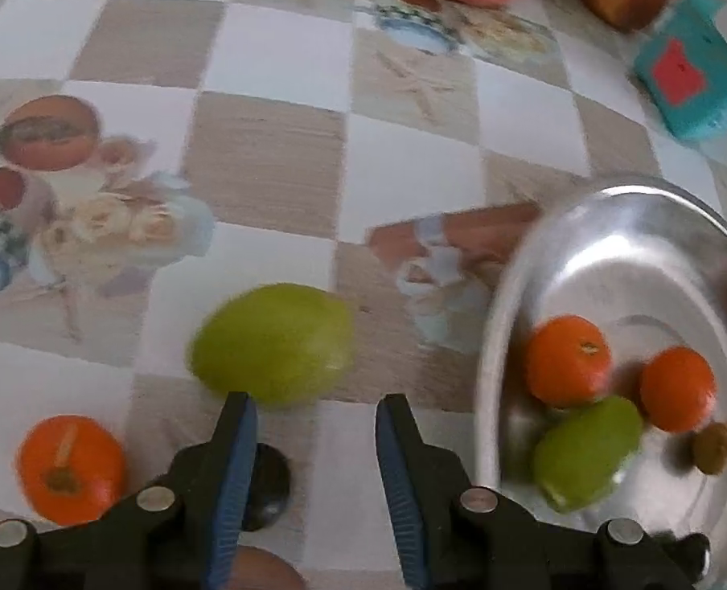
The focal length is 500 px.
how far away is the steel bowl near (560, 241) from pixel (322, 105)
0.116 m
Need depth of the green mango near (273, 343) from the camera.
0.139 m
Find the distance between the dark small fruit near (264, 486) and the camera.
0.138 m
